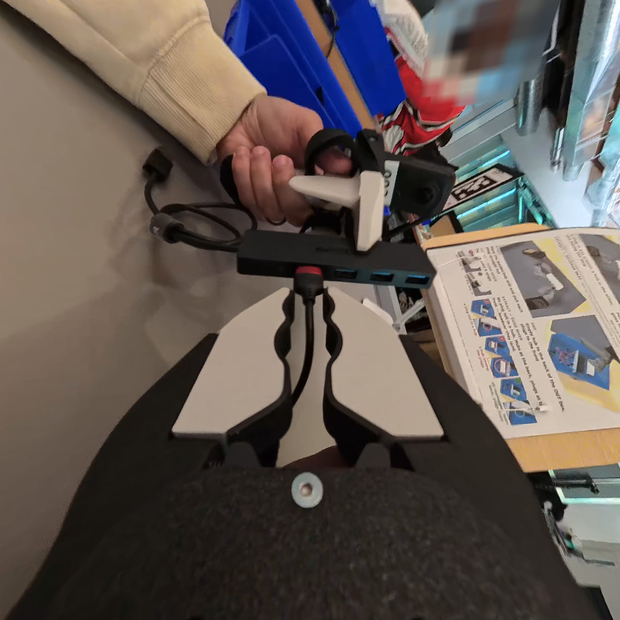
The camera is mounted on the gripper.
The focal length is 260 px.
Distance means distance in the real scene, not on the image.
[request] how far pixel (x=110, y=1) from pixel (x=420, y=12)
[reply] approx. 404.3 cm
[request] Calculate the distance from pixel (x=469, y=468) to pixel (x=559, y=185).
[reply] approx. 637.9 cm
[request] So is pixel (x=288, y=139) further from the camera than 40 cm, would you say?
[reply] no
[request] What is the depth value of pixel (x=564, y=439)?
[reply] approx. 31.4 cm
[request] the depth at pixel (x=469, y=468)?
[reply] approx. 5.6 cm
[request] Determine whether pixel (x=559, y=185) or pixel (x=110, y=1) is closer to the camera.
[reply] pixel (x=110, y=1)
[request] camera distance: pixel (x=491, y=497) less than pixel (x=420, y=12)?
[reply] yes
